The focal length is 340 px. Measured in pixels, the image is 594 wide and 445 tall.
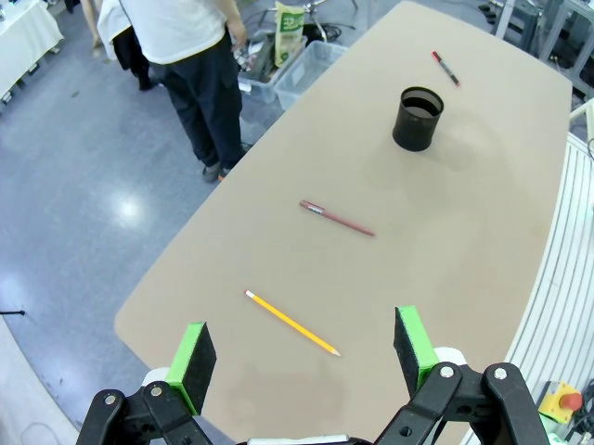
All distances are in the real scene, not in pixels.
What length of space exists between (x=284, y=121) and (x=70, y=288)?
1.619 meters

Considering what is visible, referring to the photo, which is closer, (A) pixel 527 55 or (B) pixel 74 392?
(A) pixel 527 55

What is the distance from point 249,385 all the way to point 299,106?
55.9cm

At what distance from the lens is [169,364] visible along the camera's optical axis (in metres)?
0.496

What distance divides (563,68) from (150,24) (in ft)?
9.028

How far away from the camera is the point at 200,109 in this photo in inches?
53.97

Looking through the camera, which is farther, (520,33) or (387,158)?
(520,33)

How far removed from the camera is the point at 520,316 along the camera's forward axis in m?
0.485

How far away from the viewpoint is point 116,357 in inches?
54.63

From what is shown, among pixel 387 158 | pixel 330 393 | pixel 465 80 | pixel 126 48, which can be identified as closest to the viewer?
pixel 330 393

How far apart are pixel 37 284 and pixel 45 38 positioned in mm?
2754

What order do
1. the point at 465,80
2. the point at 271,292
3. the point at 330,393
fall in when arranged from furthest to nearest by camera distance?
the point at 465,80 > the point at 271,292 > the point at 330,393

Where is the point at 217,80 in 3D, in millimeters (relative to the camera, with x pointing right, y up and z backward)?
(-304, 536, -1114)

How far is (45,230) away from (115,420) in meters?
2.275

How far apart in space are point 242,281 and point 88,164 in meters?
1.938

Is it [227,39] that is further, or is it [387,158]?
[227,39]

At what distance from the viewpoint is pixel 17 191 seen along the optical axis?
1879 mm

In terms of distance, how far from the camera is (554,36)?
1594 mm

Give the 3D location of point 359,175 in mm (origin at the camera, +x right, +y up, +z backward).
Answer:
(108, 98, -617)

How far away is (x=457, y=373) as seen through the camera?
91 millimetres

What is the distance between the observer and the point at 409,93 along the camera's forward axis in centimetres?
57.8

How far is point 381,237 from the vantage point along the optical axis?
564 mm

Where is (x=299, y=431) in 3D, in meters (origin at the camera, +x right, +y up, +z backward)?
(-0.004, -0.306, -0.444)
